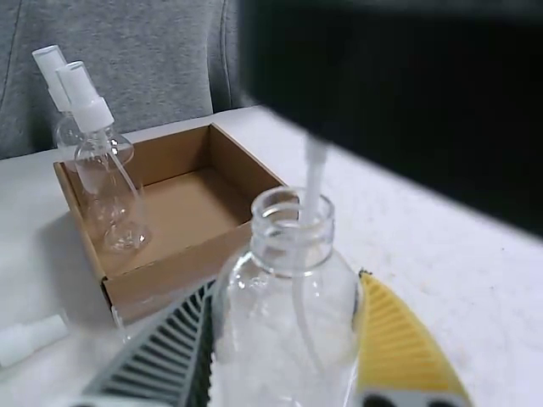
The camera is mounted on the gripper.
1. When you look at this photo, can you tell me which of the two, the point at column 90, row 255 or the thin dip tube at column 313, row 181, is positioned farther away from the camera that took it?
thin dip tube at column 313, row 181
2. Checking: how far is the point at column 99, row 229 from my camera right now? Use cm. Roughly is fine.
33
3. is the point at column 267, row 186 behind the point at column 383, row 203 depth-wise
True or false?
false
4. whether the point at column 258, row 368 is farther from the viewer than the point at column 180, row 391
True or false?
true
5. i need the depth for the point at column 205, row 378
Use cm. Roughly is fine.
9
